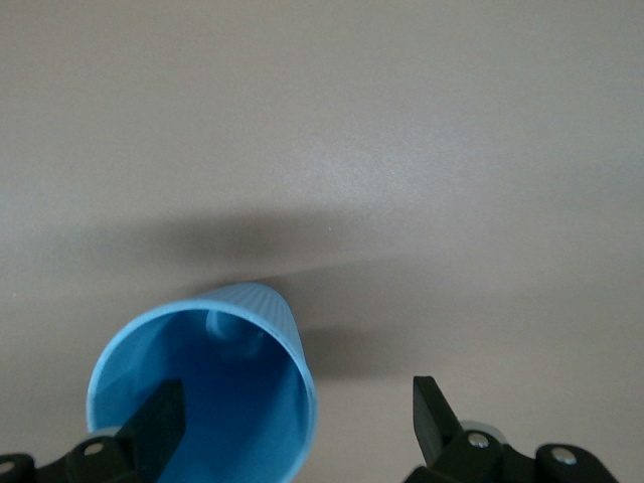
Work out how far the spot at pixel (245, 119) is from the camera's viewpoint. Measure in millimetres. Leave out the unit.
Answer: 233
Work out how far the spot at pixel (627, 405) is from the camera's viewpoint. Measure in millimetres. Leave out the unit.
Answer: 259
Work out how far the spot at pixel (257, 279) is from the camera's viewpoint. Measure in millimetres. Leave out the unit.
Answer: 244
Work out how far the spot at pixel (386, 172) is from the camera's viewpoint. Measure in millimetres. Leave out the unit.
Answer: 239
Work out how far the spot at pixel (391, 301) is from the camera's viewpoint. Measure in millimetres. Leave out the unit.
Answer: 248
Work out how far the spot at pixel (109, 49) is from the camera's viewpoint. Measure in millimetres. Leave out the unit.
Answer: 227
